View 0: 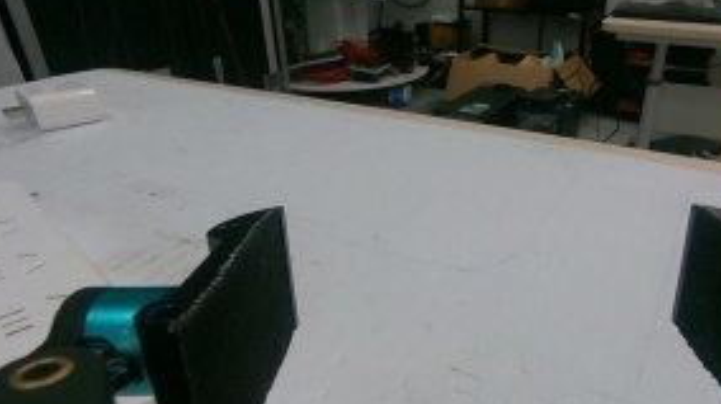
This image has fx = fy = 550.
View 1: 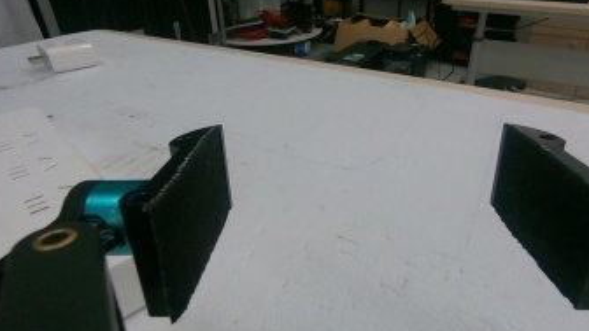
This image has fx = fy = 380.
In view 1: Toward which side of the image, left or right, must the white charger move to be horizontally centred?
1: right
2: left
1
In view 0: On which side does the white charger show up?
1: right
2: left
2
